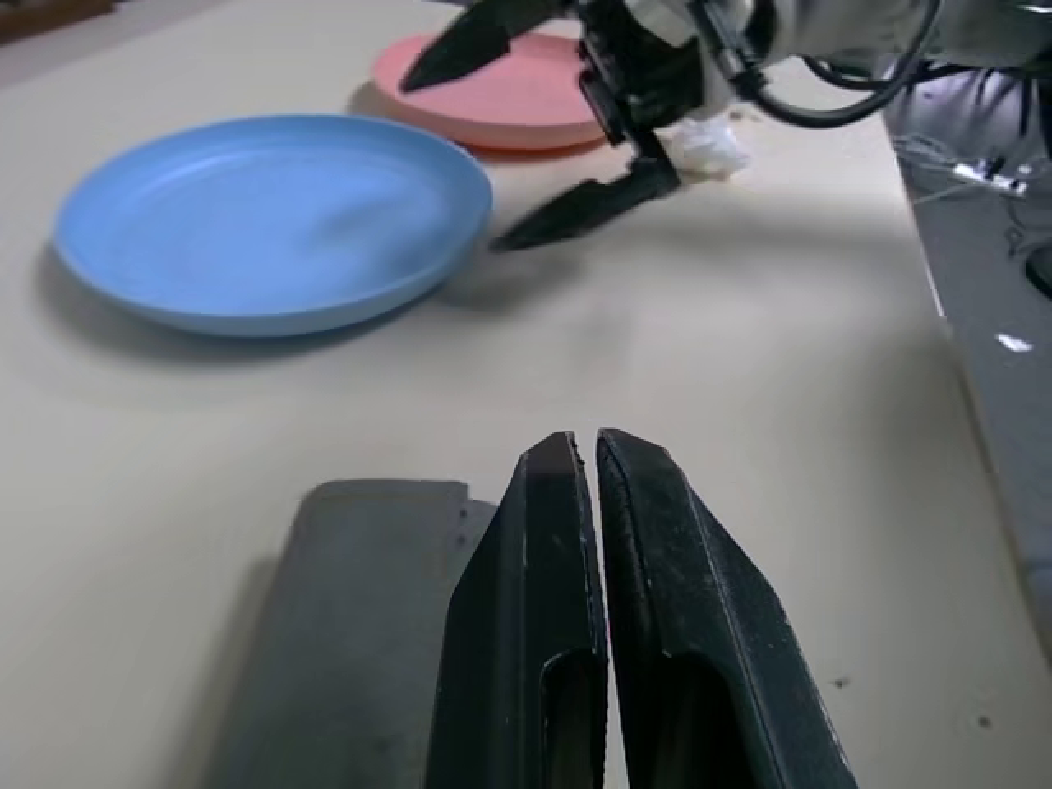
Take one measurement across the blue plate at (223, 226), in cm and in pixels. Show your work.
Real size ≈ 18.7 cm
Endpoints: (56, 226), (484, 226)
Size in pixels = 484 - 56 = 428 px
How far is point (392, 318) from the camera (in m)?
0.283
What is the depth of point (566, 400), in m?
0.252
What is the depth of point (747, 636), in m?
0.061
